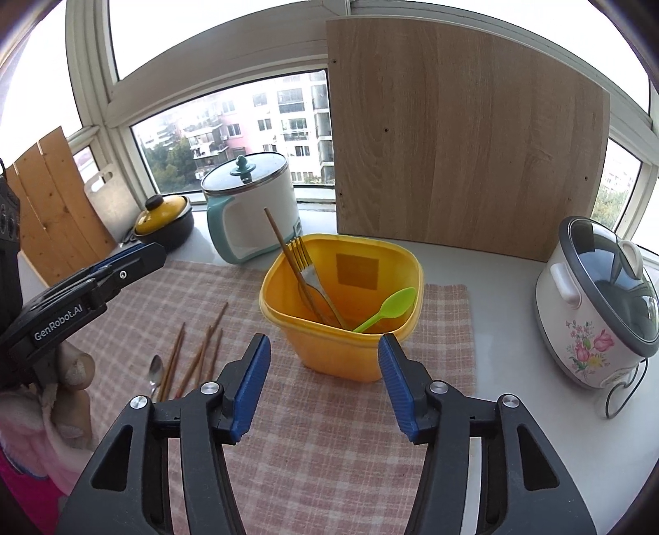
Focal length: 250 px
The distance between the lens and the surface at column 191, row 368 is 31.7 cm.
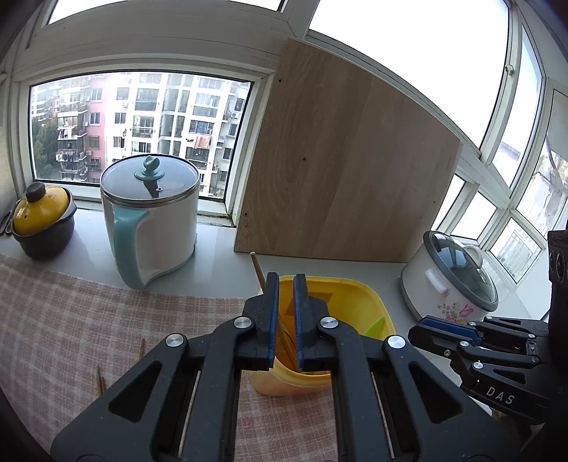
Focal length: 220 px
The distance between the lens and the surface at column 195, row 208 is 32.3 cm.
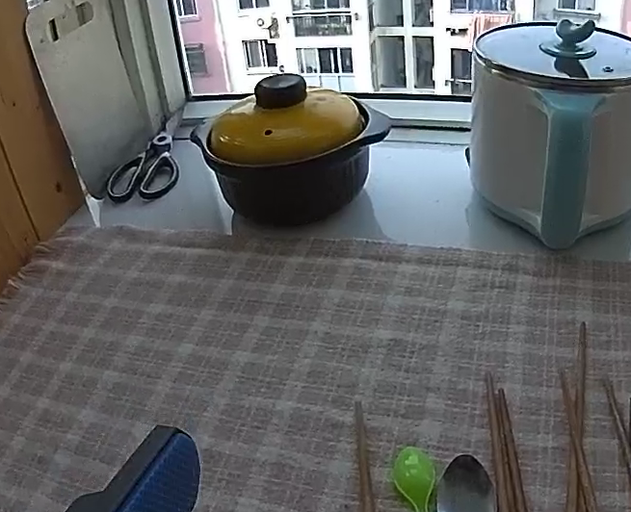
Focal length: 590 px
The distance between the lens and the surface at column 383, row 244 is 51.3 cm.
